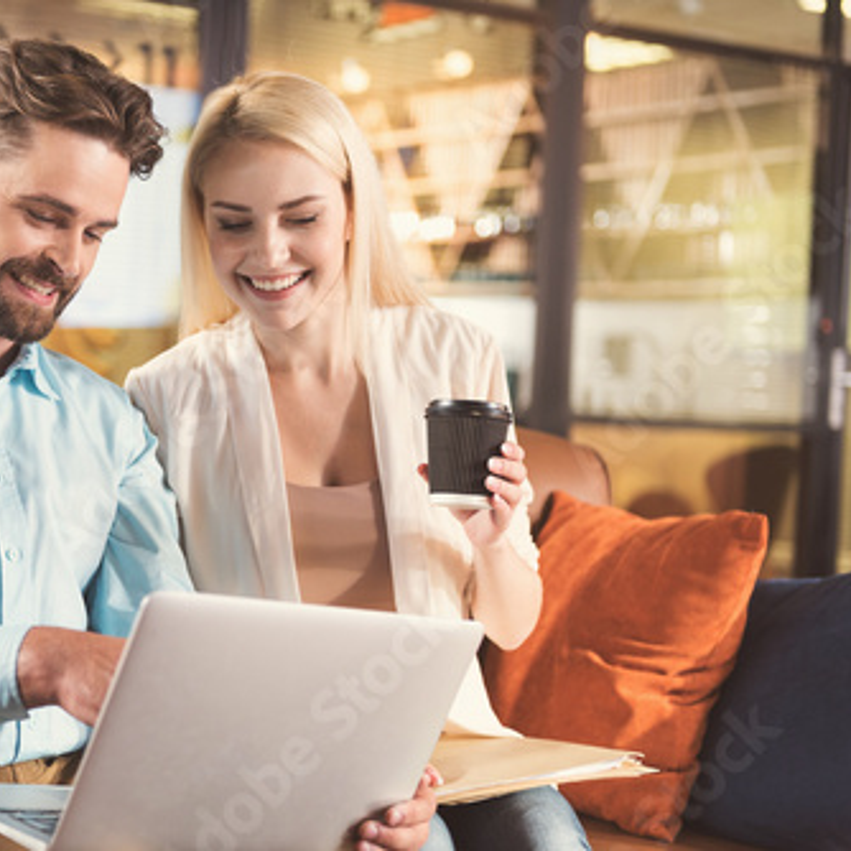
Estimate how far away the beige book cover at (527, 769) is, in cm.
160.9
